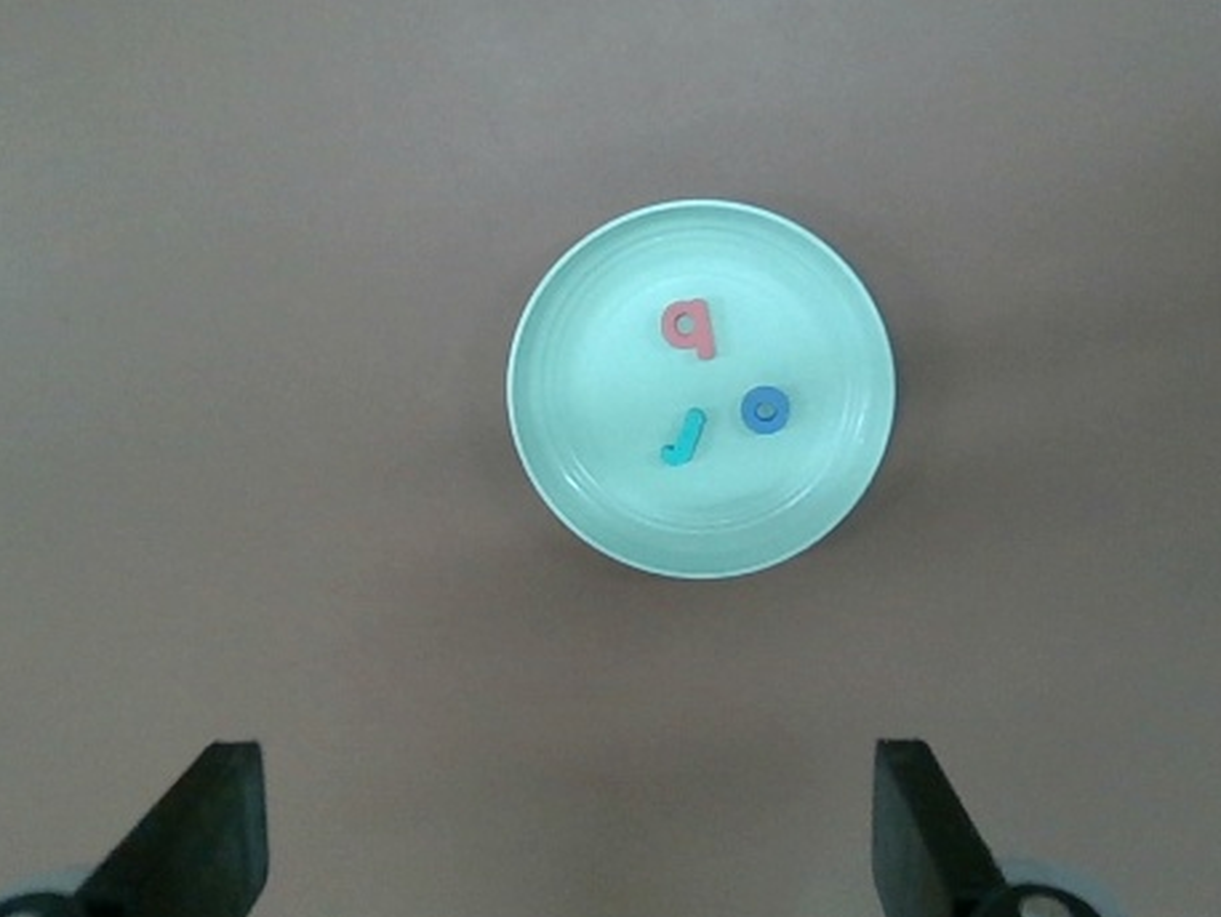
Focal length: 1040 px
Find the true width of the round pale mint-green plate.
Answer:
About 19.7cm
